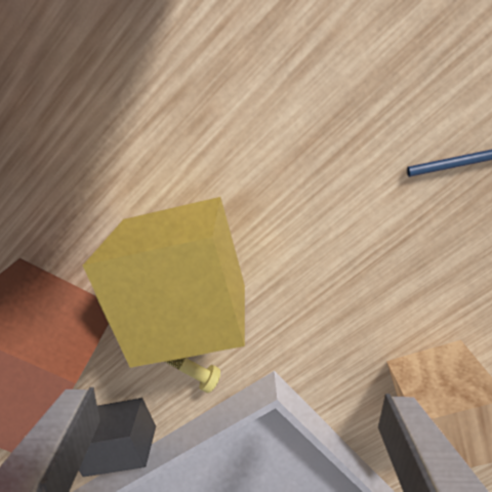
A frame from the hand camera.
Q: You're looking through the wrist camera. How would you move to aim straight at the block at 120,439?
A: left: 5.0 cm and down: 5.7 cm
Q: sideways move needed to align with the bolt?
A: left: 1.8 cm
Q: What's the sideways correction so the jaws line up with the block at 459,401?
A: right: 8.0 cm
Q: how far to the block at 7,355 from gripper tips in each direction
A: left: 6.9 cm, up: 0.5 cm and forward: 1.4 cm
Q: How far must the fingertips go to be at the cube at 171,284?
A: roughly 3.8 cm
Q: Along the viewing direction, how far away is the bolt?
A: roughly 15.5 cm
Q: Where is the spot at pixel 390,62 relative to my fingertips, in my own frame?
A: right: 4.6 cm, up: 8.5 cm and forward: 5.5 cm
